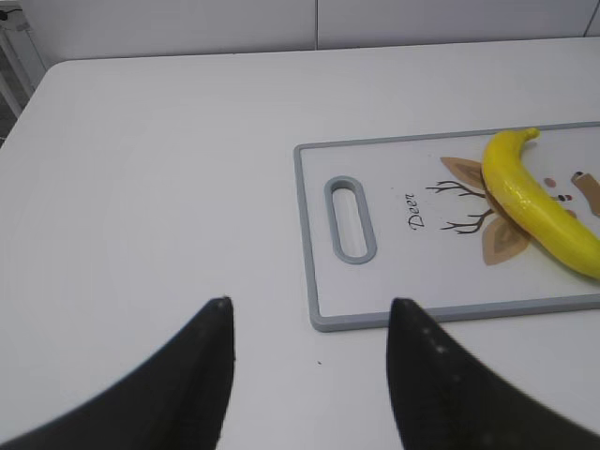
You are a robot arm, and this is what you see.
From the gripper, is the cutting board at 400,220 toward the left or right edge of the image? Right.
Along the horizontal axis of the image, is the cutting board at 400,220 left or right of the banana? Left.
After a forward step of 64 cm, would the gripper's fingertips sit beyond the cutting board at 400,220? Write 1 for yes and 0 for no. 1
